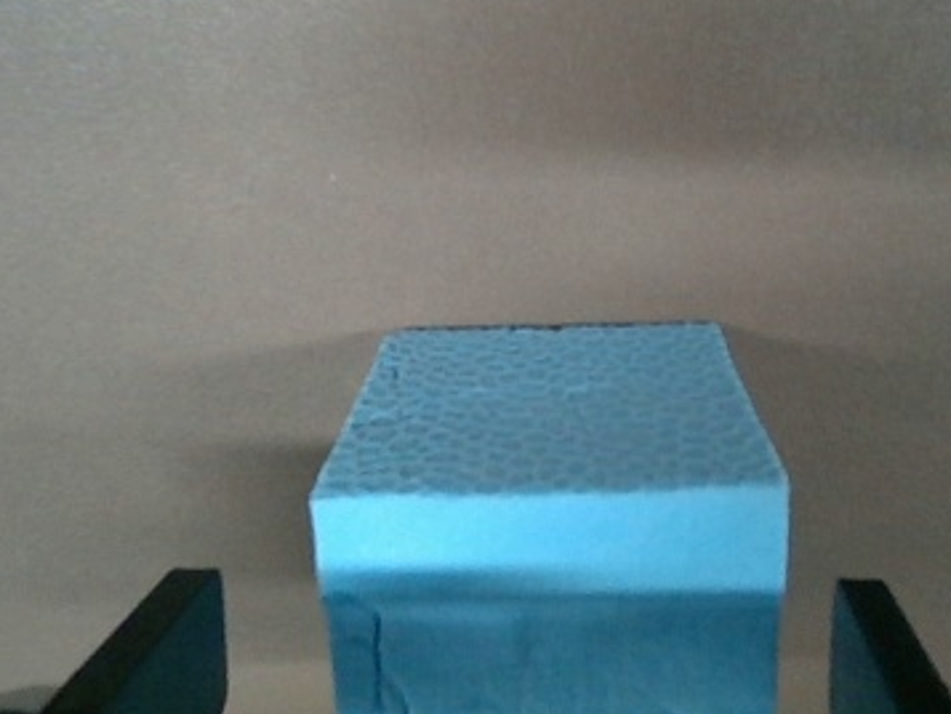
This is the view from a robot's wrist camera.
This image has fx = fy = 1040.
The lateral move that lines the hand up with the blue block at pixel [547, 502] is 5 millimetres right.
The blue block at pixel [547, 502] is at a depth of 120 millimetres.
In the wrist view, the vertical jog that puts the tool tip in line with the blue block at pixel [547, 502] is 37 millimetres up.
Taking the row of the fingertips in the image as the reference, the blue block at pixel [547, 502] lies above it.
